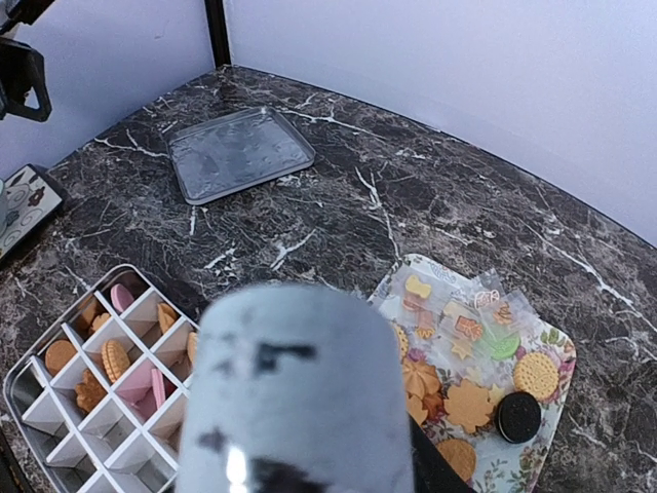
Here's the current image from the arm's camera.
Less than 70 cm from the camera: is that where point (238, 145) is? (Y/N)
Y

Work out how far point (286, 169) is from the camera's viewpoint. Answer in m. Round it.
0.45

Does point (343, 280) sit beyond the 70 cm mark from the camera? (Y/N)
N

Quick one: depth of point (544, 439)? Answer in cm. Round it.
23

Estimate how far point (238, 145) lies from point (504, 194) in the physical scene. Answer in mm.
386

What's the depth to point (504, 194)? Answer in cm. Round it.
43

